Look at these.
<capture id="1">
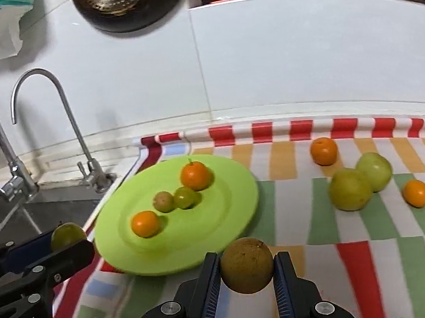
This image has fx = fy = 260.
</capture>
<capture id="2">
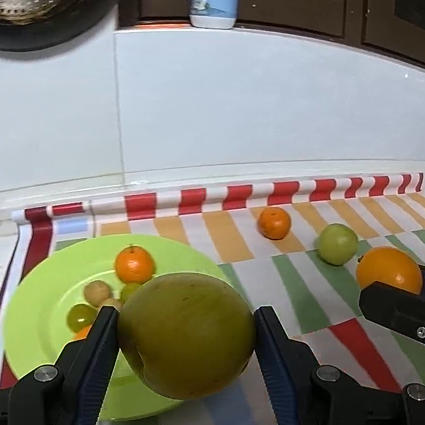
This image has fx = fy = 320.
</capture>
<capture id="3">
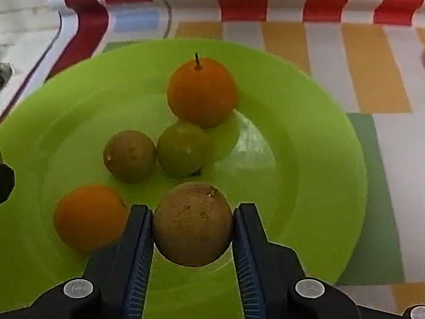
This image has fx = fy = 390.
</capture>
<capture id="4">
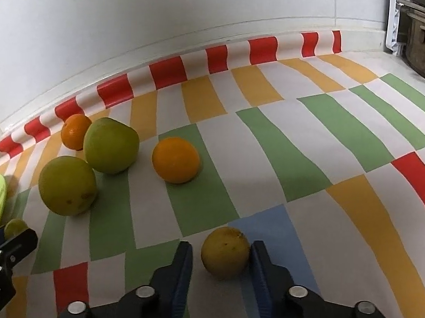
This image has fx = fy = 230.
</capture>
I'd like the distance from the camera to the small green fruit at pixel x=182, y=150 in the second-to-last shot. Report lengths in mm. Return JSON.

{"answer_mm": 197}

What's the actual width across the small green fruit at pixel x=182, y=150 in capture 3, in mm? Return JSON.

{"answer_mm": 27}

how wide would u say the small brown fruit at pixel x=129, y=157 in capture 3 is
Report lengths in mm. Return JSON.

{"answer_mm": 28}

